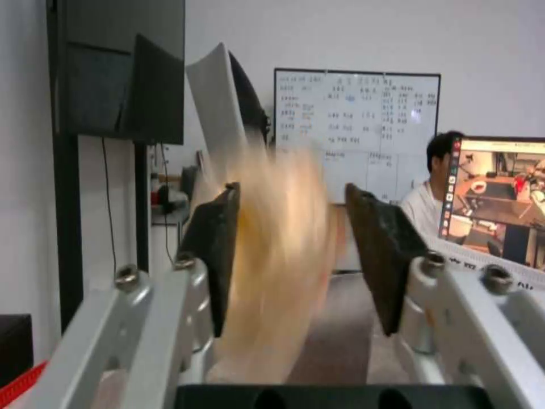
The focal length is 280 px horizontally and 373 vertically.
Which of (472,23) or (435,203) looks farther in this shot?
(472,23)

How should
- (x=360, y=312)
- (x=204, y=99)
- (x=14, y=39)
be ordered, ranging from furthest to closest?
(x=204, y=99) > (x=14, y=39) > (x=360, y=312)

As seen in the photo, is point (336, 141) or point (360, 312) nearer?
point (360, 312)

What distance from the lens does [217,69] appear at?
1525 millimetres

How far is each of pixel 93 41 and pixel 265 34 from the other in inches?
84.74

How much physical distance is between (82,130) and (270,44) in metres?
2.230

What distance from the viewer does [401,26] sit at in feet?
8.771

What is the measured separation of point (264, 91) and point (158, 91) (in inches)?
65.91

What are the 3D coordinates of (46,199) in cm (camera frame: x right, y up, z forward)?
(-62.7, 1.5, 76.1)

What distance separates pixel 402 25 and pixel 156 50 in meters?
2.489

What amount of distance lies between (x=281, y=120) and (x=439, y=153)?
1375mm

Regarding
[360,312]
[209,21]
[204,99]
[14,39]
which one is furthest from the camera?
[209,21]

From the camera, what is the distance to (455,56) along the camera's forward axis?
2.721m

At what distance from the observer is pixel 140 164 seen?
1.256 metres

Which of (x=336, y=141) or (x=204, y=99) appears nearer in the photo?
(x=204, y=99)

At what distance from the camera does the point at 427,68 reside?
272.3 cm

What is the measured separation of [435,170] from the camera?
1713 millimetres

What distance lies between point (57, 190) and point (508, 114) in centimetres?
369.4

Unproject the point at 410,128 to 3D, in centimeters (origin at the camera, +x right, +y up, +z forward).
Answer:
(135.1, 57.2, 270.9)

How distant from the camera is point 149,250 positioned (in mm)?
1348

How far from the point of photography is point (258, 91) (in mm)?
2671

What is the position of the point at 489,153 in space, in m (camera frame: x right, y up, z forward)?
(0.807, 0.149, 1.023)

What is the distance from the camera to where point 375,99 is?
265.7 cm
